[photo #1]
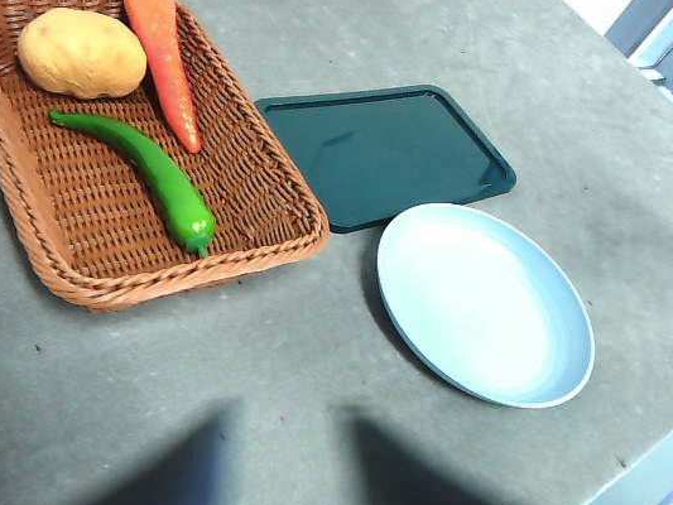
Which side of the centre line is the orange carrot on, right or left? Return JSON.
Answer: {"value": "left"}
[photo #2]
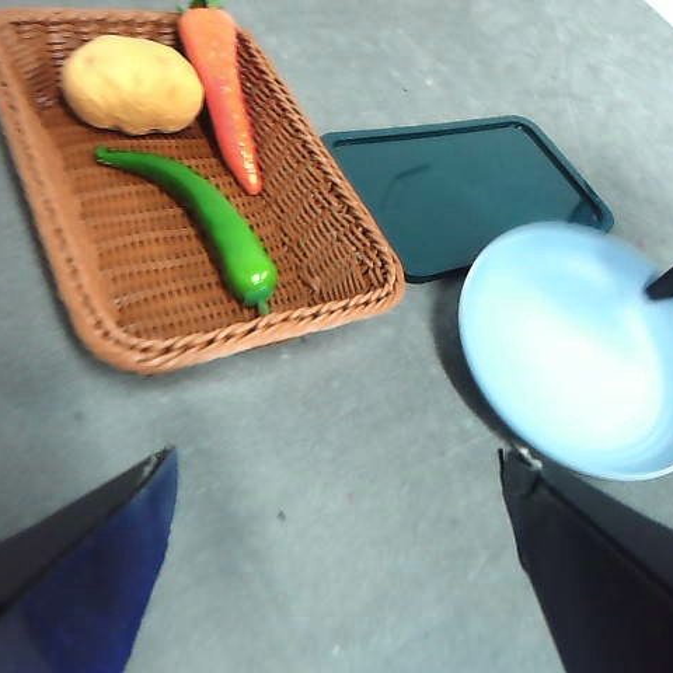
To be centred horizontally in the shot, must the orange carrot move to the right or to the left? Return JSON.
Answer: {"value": "right"}
